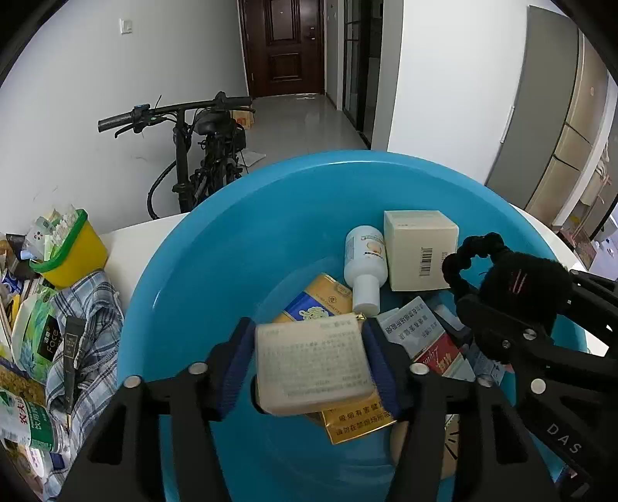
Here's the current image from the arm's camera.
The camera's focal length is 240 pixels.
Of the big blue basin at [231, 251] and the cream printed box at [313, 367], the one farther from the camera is the big blue basin.
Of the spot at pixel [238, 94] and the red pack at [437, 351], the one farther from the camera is the spot at pixel [238, 94].
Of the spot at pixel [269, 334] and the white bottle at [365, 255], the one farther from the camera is the white bottle at [365, 255].
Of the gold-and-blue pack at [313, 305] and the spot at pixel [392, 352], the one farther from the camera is the gold-and-blue pack at [313, 305].
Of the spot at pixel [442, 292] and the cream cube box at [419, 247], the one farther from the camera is the spot at pixel [442, 292].
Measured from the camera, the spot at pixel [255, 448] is 12.9 centimeters away.
